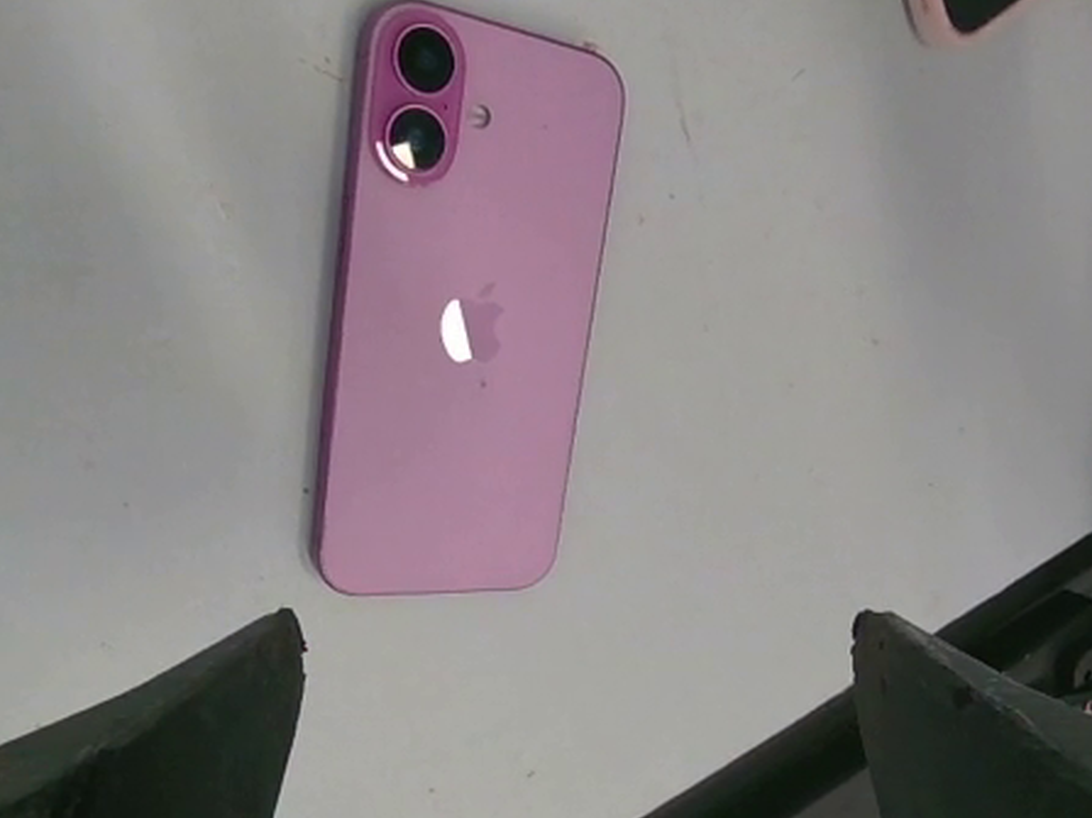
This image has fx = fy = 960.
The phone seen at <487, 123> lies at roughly 23.5 centimeters from the camera.
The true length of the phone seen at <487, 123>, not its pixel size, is 14.6 centimeters.
